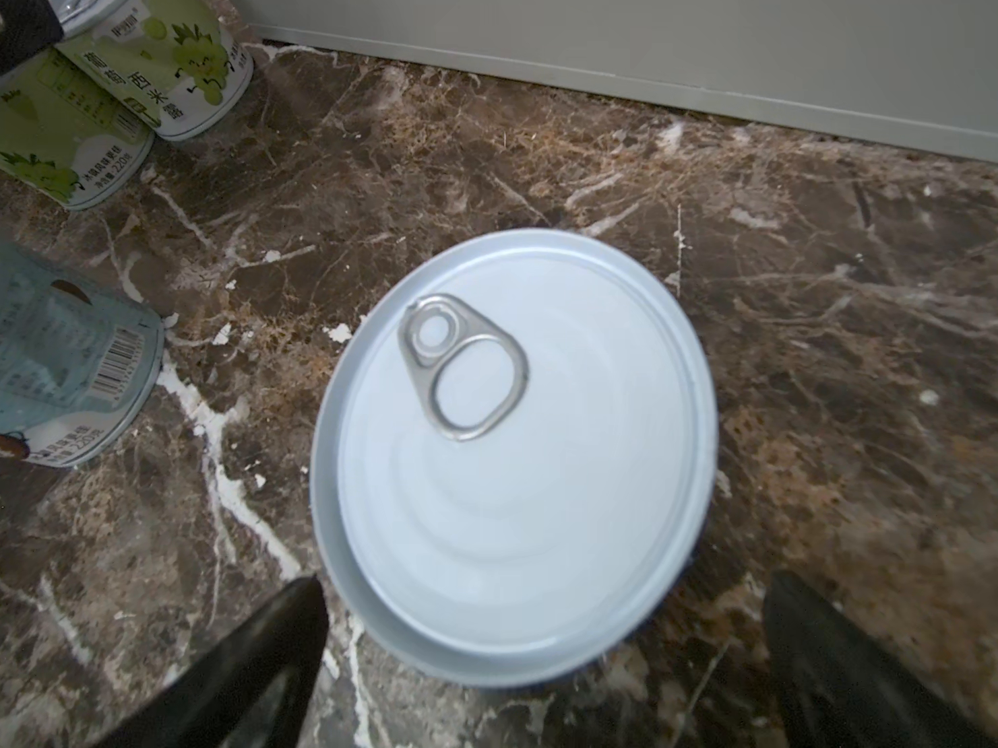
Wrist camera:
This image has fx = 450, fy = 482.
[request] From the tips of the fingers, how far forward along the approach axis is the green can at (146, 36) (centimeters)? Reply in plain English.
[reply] The forward distance from the fingertips along the gripper's axis to the green can at (146, 36) is 21.5 centimeters.
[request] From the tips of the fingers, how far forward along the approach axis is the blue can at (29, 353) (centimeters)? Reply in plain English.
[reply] The forward distance from the fingertips along the gripper's axis to the blue can at (29, 353) is 8.4 centimeters.
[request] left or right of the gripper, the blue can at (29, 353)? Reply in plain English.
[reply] The blue can at (29, 353) lies to the gripper's left.
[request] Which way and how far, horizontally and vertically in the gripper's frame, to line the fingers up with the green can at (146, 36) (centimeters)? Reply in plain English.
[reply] The in-plane displacement from the gripper axis to the green can at (146, 36) amounts to 20.1 centimeters to the left and 11.3 centimeters up.
